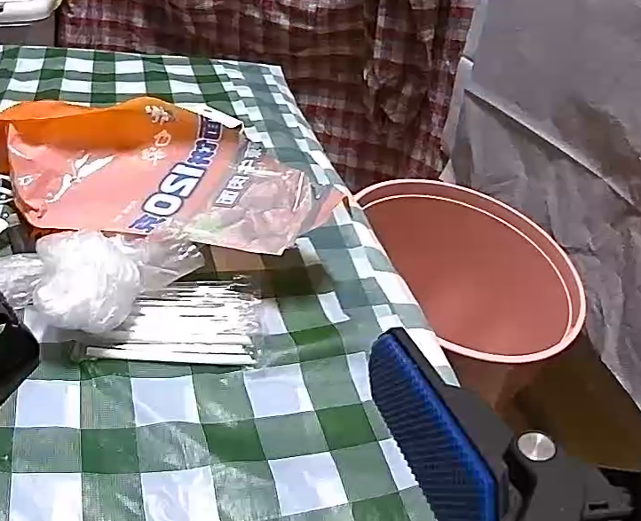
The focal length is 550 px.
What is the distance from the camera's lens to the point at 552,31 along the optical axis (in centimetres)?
54.2

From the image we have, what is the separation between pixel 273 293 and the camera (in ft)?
1.146

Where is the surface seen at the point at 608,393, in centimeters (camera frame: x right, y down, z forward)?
(29.5, 13.8, 48.2)

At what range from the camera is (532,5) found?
1.851 ft

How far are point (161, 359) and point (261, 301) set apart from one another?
0.258 feet

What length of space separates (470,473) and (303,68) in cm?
88.8

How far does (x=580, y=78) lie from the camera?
0.515m

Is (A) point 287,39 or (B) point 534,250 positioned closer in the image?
(B) point 534,250

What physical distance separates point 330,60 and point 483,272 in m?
0.459

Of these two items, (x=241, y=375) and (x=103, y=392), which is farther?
(x=241, y=375)

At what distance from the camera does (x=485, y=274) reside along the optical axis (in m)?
0.612

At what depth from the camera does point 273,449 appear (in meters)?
0.261

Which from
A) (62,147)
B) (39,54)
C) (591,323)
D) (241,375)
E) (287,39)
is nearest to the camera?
(241,375)

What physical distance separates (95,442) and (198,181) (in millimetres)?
188

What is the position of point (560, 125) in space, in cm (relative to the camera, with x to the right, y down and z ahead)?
(27.3, -13.4, 55.2)

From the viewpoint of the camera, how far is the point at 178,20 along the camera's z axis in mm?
895

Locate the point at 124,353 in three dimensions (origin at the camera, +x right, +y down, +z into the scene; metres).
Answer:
(-0.103, 0.053, 0.280)

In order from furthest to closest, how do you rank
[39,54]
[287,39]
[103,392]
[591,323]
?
[287,39] > [39,54] > [591,323] > [103,392]

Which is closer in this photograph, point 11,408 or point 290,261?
point 11,408

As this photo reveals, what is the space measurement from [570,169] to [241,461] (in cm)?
46.5

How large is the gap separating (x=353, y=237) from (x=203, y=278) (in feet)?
0.399

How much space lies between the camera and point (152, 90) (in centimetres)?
55.2

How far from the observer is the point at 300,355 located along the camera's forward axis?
0.311m
